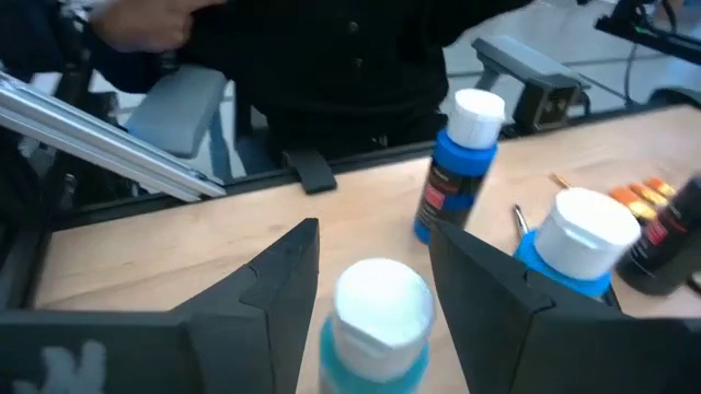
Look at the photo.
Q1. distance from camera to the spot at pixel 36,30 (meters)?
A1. Approximately 0.334 m

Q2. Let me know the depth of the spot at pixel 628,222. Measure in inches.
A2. Approximately 6.0 in

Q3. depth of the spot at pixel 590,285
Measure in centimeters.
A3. Approximately 15.6 cm

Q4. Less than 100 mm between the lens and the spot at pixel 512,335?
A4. Yes

